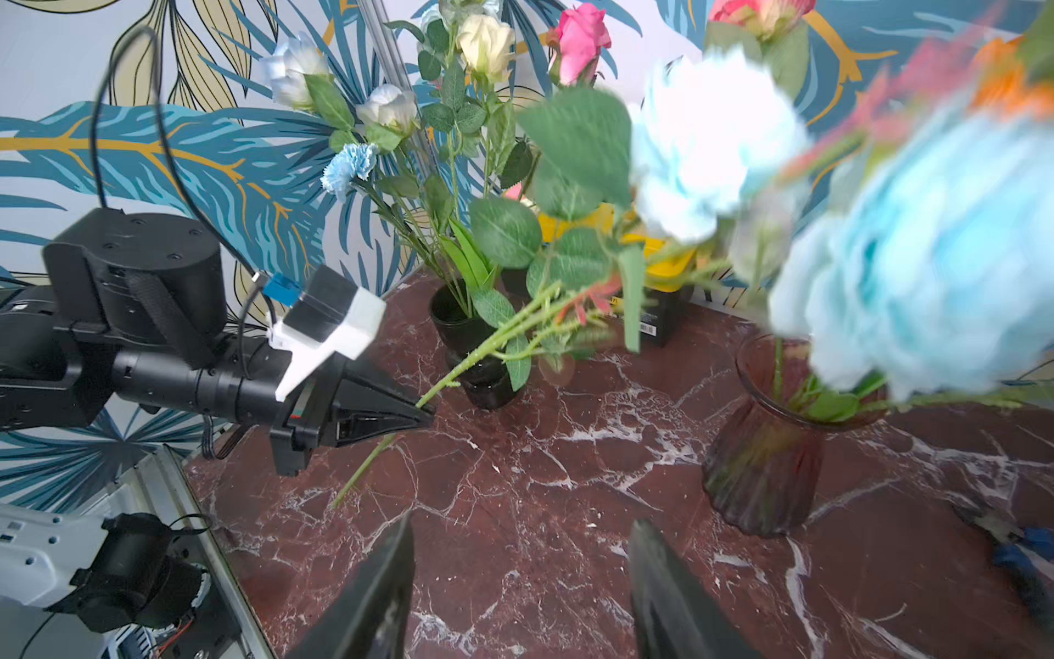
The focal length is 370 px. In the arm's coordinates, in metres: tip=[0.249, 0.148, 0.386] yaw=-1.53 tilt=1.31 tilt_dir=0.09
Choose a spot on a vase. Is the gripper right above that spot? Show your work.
Vase: at (764, 457)
Where the gripper would land: below the picture
Offset right in the picture ≈ 0.185 m
Offset up in the picture ≈ 0.140 m
Picture right, in the arm's axes = (cos(yaw), sin(yaw)) = (cos(-1.53), sin(-1.53)) = (0.041, -0.999)
Picture up, in the arm's axes = (-sin(yaw), cos(yaw)) = (0.999, 0.041)
Move = offset right × picture right + offset up × picture up = 0.185 × (0.041, -0.999) + 0.140 × (0.999, 0.041) = (0.147, -0.179) m
Goal = tip + move = (0.249, 0.148) + (0.147, -0.179) = (0.396, -0.031) m
Distance to move = √(0.147² + (-0.179)²) = 0.232 m
Lined up (within 0.02 m)? 0.232 ≥ 0.02, so no
